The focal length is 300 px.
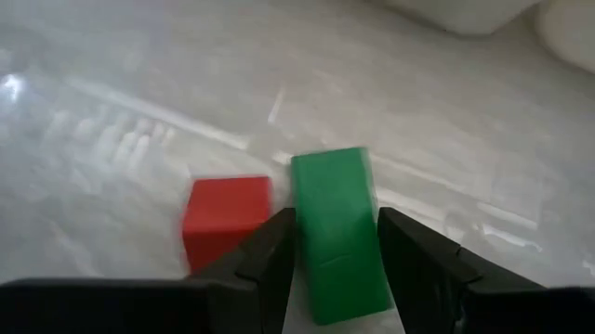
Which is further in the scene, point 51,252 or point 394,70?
point 394,70

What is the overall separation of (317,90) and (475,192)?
83mm

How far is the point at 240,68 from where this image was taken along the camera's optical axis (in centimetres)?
13.2

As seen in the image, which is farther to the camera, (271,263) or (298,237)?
(298,237)

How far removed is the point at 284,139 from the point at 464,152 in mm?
81

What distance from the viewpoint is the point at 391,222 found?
0.295 feet

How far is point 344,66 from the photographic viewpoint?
13.7cm

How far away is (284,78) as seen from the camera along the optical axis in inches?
5.23

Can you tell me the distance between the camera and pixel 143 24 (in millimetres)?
131

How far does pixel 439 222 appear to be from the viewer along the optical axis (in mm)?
127

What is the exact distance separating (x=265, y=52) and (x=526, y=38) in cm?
13.2

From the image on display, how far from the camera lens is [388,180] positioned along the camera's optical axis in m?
0.128

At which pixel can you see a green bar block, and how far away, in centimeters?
(338,231), 10.5 centimeters

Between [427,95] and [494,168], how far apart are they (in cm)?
4.5

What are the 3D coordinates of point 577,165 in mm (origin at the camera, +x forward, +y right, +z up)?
(139, 129, 2)

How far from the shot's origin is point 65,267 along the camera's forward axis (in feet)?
0.359

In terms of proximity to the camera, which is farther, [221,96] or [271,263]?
[221,96]

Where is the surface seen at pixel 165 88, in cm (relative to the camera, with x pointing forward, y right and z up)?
(12.7, -5.7, 3.5)

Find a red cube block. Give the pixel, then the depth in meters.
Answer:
(226,218), 0.100 meters
